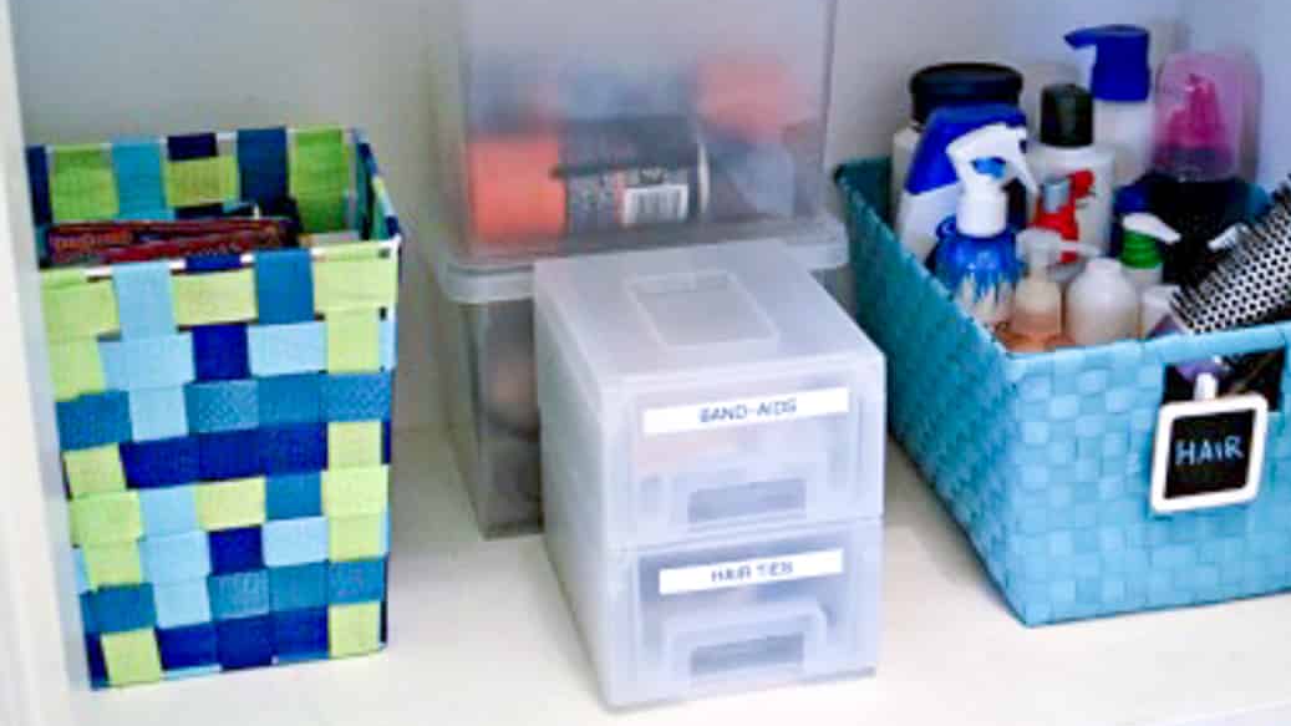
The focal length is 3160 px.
Q1. Depth estimate for the teal woven basket at (1098, 435), please. Measure in m.
A1. 1.47

Q2. how far away is the spot at pixel (1154, 0) from the camera in this shot
Measure in m.
A2. 1.73

Q3. Camera-to-blue spray bottle at (984, 224) range? Measure in m.
A3. 1.55

Q4. distance from camera to the spot at pixel (237, 13)? Measure in m.
A4. 1.61

Q5. Which is farther from the spot the photo was taken from, the spot at pixel (365, 346) or the spot at pixel (918, 30)?
A5. spot at pixel (918, 30)

Q6. Any idea how far the teal woven basket at (1098, 435) is from the blue spray bottle at (984, 224)? Measure in m.
A6. 0.13

Q7. How far is the spot at pixel (365, 346) from the spot at pixel (237, 13)? Measure in m.
A7. 0.25

